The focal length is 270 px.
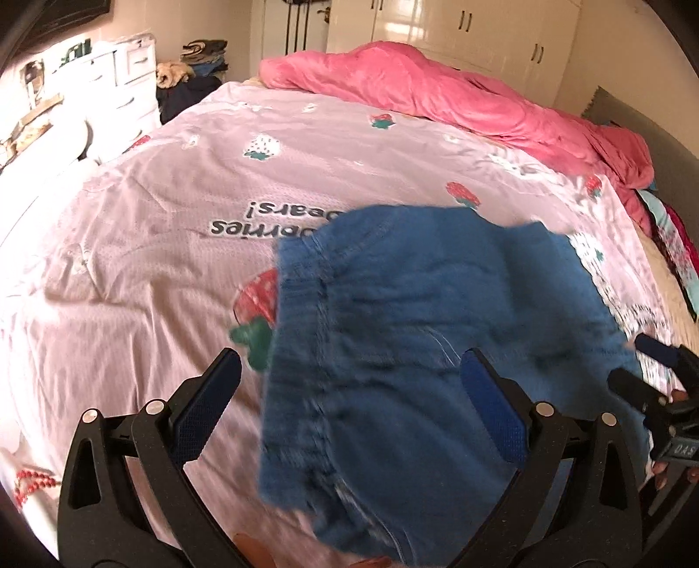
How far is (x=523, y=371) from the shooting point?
174 millimetres

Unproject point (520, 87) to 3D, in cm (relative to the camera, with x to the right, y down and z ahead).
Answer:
(172.3, -191.8, 177.1)

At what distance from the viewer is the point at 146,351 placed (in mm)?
154

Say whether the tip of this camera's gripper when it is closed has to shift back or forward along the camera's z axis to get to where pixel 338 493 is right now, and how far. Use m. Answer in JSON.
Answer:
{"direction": "back", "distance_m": 0.021}

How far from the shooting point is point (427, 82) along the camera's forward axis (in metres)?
0.570

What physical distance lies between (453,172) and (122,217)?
0.489 m

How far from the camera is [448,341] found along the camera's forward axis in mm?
189

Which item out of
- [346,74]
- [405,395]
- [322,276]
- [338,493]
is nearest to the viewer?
[338,493]

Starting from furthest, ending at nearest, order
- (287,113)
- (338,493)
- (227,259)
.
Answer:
(287,113) > (227,259) > (338,493)

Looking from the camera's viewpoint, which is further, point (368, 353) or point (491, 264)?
point (491, 264)

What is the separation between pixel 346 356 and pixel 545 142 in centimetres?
90.4

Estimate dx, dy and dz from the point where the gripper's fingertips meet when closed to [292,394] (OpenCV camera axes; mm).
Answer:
(-33, 33, 13)

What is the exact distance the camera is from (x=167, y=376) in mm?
147

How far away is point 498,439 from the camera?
0.220ft

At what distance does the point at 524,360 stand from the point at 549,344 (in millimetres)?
44

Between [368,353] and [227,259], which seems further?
[227,259]

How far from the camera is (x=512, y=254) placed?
266 millimetres

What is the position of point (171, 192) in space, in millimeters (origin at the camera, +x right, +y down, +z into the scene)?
(-220, -107, 268)

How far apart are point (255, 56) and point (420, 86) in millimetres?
3017

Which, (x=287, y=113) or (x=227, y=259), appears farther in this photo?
(x=287, y=113)

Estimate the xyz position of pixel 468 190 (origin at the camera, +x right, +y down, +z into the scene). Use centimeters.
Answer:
(18.5, -13.7, 37.3)

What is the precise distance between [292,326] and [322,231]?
0.289 ft

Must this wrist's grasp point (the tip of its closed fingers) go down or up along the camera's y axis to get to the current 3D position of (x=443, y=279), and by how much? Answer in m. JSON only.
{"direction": "up", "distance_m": 0.033}

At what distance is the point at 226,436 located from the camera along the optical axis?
13.4 centimetres

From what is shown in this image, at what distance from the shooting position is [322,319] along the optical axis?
0.600ft

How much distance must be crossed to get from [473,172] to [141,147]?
612mm

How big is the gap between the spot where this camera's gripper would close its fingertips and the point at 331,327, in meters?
0.049
